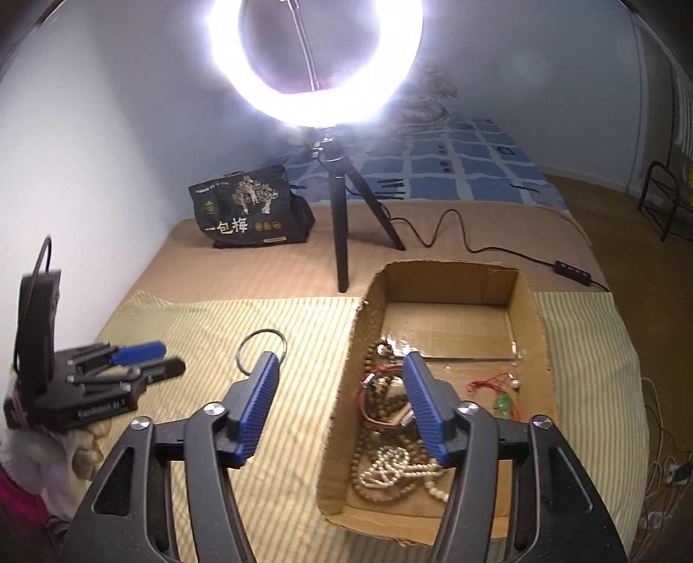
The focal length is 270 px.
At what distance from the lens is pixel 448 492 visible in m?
0.161

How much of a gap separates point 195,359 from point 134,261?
0.413 m

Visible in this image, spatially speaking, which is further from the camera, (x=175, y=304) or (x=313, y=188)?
(x=313, y=188)

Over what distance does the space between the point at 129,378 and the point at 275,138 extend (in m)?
1.152

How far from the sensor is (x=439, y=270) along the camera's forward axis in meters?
0.278

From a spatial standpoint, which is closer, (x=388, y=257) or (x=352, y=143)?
(x=388, y=257)

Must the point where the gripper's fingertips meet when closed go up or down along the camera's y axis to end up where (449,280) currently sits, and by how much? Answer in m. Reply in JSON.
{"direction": "up", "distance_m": 0.045}

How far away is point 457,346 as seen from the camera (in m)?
0.260

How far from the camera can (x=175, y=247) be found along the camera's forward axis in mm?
580

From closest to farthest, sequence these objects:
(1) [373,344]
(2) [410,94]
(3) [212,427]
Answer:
(3) [212,427], (1) [373,344], (2) [410,94]

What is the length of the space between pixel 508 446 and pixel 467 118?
1471mm

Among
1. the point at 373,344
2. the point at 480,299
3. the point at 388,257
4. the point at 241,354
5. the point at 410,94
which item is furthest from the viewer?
the point at 410,94

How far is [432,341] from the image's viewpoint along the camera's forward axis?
0.891 ft

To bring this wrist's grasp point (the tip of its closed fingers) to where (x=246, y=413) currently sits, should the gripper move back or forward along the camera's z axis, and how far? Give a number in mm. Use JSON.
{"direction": "back", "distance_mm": 57}

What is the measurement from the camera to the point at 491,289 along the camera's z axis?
0.271 m

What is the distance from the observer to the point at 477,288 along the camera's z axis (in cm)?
27.8

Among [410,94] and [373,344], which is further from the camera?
[410,94]

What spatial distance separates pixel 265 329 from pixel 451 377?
0.237m

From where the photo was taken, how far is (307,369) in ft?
0.948

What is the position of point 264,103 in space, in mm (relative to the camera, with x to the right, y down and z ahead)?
(-94, -227, 262)

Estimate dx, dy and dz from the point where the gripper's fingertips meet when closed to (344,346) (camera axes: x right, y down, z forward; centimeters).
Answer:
(0.3, 3.0, 17.0)

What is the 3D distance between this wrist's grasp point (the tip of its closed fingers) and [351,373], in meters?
0.097

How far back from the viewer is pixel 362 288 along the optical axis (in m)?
0.367

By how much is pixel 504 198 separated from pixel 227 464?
23.93 inches

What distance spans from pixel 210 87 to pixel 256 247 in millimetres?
679

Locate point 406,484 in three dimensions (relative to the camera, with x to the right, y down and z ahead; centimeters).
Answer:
(5.5, 16.4, 17.3)

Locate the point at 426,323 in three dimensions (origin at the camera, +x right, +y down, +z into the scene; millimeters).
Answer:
(97, 40, 290)
